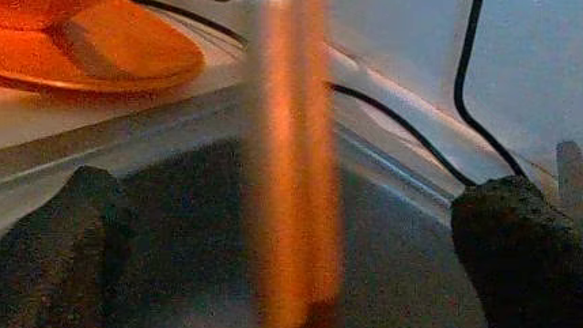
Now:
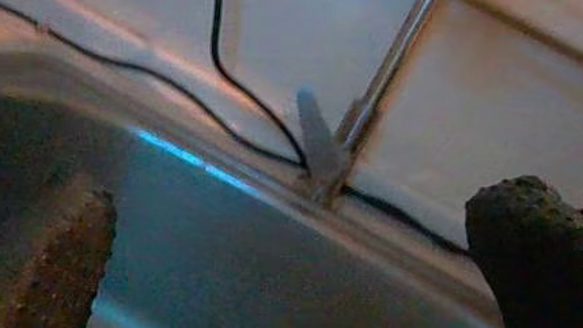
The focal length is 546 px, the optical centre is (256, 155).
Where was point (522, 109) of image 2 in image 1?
out of view
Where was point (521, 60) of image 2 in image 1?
out of view
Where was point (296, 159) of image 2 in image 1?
hidden
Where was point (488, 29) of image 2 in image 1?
out of view
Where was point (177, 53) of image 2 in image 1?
[394, 78]
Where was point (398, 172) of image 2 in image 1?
out of view
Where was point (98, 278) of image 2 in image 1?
on the gripper
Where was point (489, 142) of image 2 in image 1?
out of view
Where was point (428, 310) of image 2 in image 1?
out of view
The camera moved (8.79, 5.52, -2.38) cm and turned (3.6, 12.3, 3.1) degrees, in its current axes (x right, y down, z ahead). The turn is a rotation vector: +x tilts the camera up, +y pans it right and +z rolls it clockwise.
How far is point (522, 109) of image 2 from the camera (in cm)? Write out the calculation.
Same point in image 1: out of view, so can't triangulate
Depth by eye ≈ 44.8 cm
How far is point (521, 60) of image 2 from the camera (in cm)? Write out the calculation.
Same point in image 1: out of view, so can't triangulate
Depth by eye ≈ 43.7 cm
